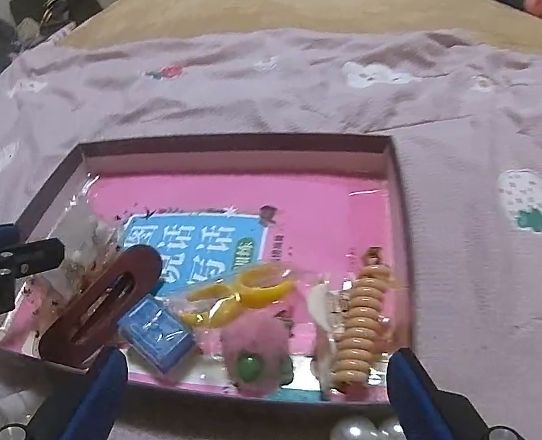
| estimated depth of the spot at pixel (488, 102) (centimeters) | 41.5 |
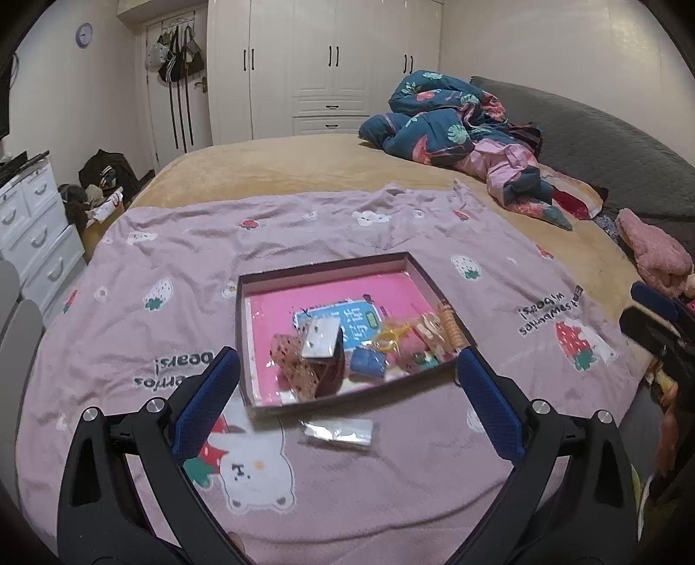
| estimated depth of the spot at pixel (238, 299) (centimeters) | 37.4 |
